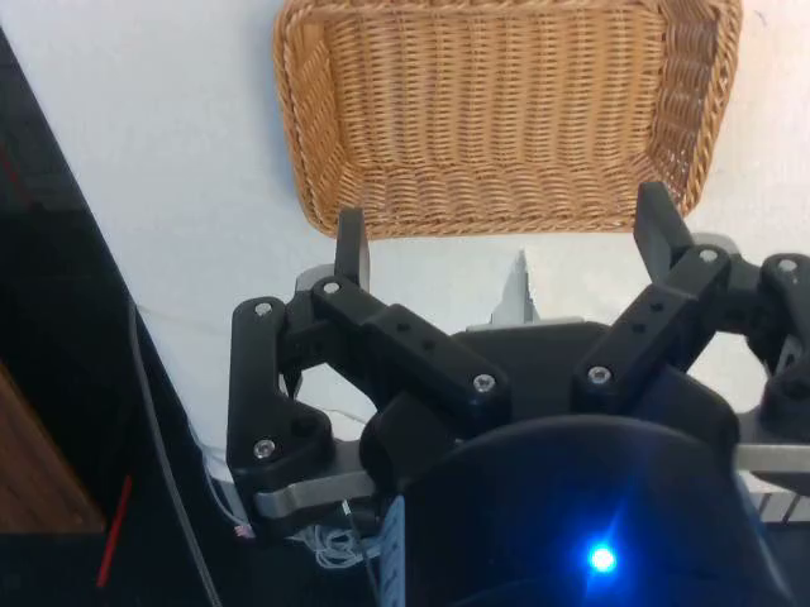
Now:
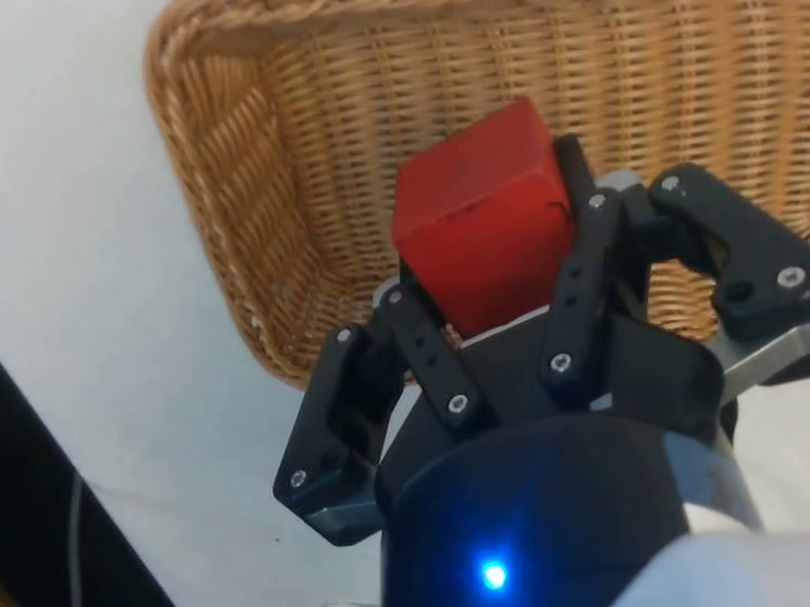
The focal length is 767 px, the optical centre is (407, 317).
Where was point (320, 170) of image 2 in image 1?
[353, 95]
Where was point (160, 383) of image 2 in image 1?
[211, 236]
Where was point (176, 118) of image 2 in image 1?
[287, 61]
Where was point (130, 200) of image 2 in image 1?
[217, 104]
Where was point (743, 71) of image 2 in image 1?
[611, 56]
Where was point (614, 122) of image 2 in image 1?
[536, 79]
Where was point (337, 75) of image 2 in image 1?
[373, 37]
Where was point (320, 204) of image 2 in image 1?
[350, 117]
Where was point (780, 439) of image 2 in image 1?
[621, 288]
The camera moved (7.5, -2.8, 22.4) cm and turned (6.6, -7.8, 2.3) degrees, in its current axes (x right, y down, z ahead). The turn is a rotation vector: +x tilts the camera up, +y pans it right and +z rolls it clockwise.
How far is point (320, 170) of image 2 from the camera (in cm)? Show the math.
In image 1: (353, 95)
Lens distortion: small
With the camera's turn undone = (353, 95) rotated by (-6.6, 7.8, -2.3) degrees = (451, 189)
Parallax in x = 451 - 320 = 131 px
Pixels from centre = 451 - 407 = 44 px
Depth = (focal length · move right - pixels from centre · move ahead) / parallax = (767 · 7.5 - 44 · 22.4) / 131 = (5752.5 - 985.6) / 131 = 4766.9 / 131 = 36.4 cm
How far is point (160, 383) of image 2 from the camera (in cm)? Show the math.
In image 1: (211, 236)
Lens distortion: small
With the camera's turn undone = (211, 236) rotated by (-6.6, 7.8, -2.3) degrees = (319, 331)
Parallax in x = 319 - 160 = 159 px
Pixels from centre = 319 - 407 = -88 px
Depth = (focal length · move right - pixels from centre · move ahead) / parallax = (767 · 7.5 - (-88) · 22.4) / 159 = (5752.5 - (-1971.2)) / 159 = 7723.7 / 159 = 48.6 cm
